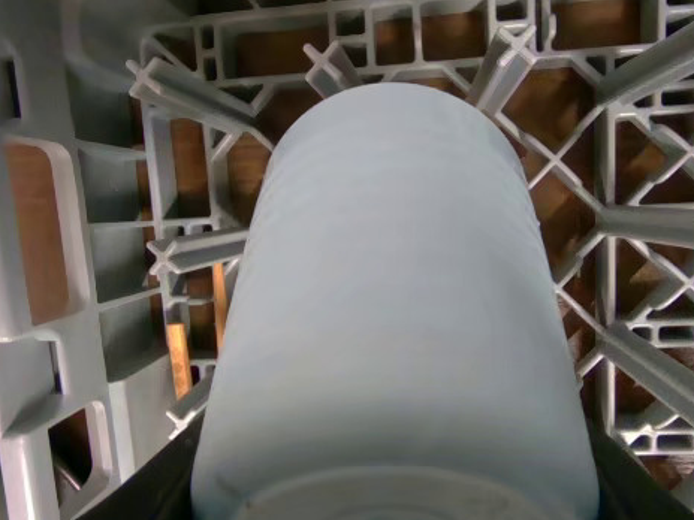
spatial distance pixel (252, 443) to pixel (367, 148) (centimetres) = 6.3
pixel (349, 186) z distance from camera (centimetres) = 9.7
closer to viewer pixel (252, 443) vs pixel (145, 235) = pixel (252, 443)
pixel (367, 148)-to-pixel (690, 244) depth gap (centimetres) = 2.9
